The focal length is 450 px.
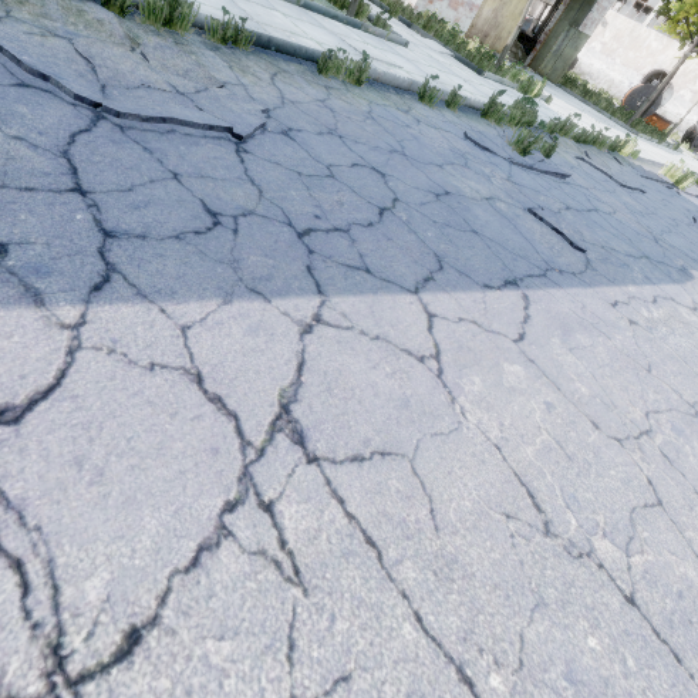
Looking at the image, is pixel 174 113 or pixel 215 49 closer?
pixel 174 113

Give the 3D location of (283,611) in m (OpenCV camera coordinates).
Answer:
(-0.18, 0.69, 1.22)

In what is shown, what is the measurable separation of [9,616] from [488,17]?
23.3 metres

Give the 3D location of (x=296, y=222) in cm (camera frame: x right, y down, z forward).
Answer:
(-31, -74, 261)

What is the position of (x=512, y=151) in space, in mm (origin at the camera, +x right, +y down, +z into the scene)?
(2347, -2871, 6595)

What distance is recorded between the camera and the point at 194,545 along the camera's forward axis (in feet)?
4.02

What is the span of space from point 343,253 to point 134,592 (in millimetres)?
1947

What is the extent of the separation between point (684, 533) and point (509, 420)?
925 mm

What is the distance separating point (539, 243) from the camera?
4.24m

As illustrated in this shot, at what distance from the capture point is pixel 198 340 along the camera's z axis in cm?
170

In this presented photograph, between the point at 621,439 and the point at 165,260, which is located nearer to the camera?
the point at 165,260

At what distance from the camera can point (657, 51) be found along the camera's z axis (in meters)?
38.1

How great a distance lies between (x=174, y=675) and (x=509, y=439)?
159 cm

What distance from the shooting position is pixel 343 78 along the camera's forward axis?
544 cm

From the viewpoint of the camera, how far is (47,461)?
1.19 meters

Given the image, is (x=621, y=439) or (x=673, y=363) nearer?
(x=621, y=439)

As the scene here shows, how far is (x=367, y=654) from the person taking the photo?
1.25m

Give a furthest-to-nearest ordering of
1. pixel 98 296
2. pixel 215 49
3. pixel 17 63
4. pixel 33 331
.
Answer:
1. pixel 215 49
2. pixel 17 63
3. pixel 98 296
4. pixel 33 331

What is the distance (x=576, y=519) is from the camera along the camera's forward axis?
6.43 feet

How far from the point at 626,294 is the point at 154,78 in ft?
14.2

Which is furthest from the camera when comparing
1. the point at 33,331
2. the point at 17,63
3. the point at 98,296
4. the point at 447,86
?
the point at 447,86

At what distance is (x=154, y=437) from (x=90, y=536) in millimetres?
321

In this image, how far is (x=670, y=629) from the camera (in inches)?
70.3
